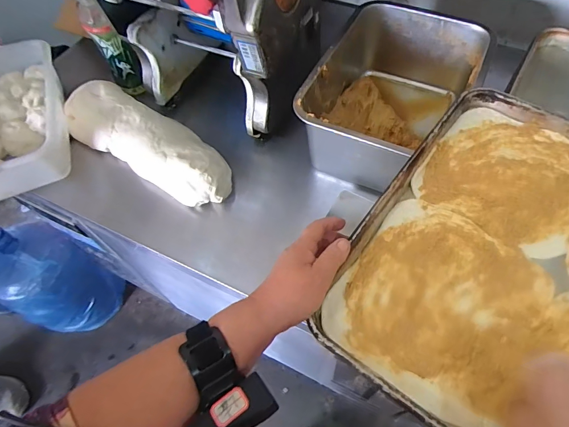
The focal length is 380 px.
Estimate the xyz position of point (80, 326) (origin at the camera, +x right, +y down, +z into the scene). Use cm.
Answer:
(-68.0, 37.9, 131.6)

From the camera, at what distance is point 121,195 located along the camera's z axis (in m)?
0.809

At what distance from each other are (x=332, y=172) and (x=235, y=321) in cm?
41.3

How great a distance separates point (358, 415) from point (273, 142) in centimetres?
92.0

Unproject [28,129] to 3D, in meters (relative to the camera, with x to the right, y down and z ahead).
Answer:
(-0.520, -0.172, 0.810)

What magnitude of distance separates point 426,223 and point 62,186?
67.5 cm

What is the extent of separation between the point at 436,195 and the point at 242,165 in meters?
0.424

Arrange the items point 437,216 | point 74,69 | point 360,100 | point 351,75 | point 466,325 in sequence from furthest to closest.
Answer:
point 74,69
point 351,75
point 360,100
point 437,216
point 466,325

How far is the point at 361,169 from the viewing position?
65.0 centimetres

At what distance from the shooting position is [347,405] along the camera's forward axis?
47.30 inches

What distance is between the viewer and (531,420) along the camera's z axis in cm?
25.6

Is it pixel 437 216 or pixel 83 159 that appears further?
pixel 83 159

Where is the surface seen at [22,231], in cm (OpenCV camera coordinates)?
(-74.4, 5.2, 113.4)

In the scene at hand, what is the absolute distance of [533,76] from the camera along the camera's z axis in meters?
0.566

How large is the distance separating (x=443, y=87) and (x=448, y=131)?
362 millimetres

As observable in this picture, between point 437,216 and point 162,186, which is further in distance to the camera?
point 162,186

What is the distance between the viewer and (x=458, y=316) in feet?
1.185

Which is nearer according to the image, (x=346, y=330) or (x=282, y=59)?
(x=346, y=330)

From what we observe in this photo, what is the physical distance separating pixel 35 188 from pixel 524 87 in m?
0.854

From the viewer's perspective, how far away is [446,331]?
355 millimetres

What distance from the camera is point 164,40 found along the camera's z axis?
0.746m

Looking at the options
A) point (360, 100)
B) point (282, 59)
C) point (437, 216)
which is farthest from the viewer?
point (360, 100)

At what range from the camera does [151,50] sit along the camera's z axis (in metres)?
0.730
